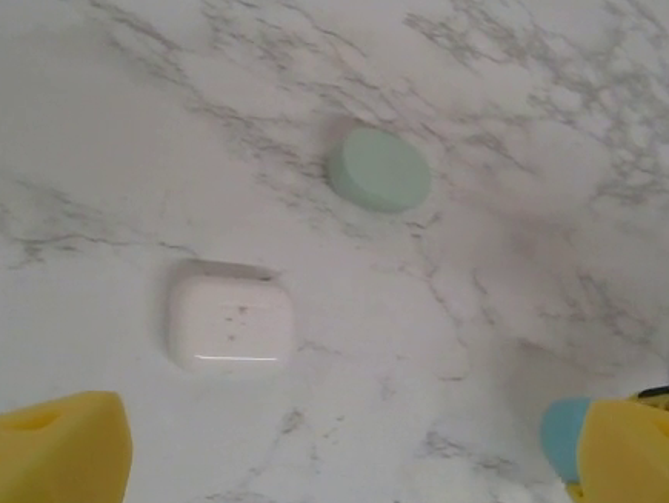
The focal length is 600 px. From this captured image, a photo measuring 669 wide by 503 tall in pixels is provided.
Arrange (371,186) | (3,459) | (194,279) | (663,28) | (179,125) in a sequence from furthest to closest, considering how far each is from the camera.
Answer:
(663,28) > (371,186) > (179,125) > (194,279) > (3,459)

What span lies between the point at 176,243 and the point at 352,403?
0.121 metres

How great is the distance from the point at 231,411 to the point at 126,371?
2.01 inches

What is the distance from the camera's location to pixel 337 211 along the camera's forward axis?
0.337m

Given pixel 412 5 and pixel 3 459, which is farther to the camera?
pixel 412 5

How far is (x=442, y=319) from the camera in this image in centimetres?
35.5

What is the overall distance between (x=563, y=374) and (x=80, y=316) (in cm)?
29.8

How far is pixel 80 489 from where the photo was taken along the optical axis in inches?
3.23

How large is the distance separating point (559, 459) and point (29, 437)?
0.301 meters

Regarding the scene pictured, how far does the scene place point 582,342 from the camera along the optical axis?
1.346 ft

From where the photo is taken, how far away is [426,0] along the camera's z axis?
0.420 metres

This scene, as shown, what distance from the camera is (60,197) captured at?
0.874ft

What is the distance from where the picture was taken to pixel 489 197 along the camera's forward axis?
0.401 m

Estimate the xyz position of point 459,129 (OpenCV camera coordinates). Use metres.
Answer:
(0.084, -0.082, 0.403)

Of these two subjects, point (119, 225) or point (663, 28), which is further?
point (663, 28)

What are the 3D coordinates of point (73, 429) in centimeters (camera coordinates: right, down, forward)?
(-3.5, 2.4, 8.0)

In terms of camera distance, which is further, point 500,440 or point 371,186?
point 500,440

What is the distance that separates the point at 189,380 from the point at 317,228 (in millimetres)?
106

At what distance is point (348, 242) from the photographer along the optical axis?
33.6 centimetres

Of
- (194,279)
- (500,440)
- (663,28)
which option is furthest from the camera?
(663,28)

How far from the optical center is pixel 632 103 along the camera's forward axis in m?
0.523

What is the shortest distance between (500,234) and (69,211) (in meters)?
0.263

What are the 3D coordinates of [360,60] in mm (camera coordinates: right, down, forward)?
(17, -120, 375)
